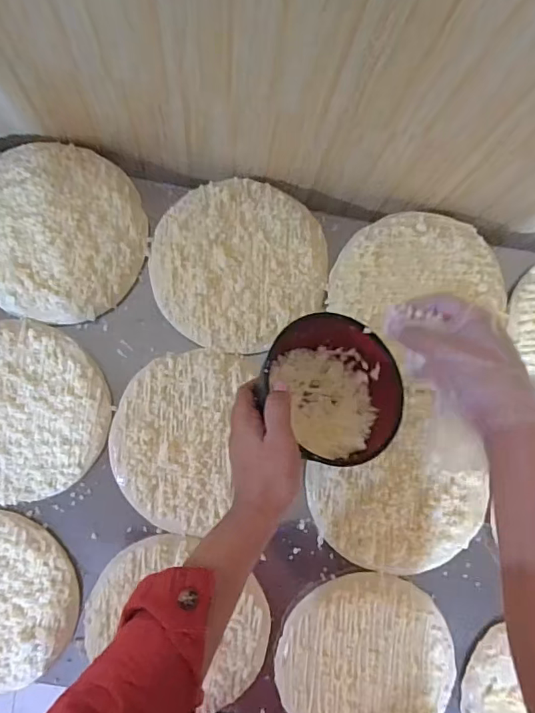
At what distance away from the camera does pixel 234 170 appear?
62.0 centimetres

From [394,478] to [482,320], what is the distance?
0.224 meters

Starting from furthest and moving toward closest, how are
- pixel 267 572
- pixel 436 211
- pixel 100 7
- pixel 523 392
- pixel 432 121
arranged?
pixel 436 211 → pixel 267 572 → pixel 432 121 → pixel 100 7 → pixel 523 392

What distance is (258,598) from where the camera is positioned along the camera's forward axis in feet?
1.767

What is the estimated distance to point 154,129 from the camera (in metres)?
0.567

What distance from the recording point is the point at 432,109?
19.17 inches

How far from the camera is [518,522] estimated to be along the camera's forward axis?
35.7cm

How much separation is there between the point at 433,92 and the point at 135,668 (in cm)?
51.4

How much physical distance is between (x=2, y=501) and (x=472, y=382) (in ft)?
1.614

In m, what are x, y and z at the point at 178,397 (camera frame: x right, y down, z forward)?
(-0.101, 0.048, 0.562)

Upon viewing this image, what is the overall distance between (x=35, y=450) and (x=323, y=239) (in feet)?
1.347

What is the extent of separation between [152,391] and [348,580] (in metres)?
0.306

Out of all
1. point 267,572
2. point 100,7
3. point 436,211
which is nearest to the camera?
point 100,7

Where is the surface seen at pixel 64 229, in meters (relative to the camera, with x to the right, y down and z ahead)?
(-0.232, -0.142, 0.580)

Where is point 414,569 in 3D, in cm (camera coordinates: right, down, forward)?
(16.5, 24.1, 55.6)

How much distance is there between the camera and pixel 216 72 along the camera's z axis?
470mm

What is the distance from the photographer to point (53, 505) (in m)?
0.544

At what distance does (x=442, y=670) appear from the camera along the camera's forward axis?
0.547 m

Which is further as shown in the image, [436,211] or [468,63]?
[436,211]

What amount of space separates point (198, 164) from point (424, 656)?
24.59 inches

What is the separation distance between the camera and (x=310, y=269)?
1.973 ft

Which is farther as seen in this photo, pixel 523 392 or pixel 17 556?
pixel 17 556
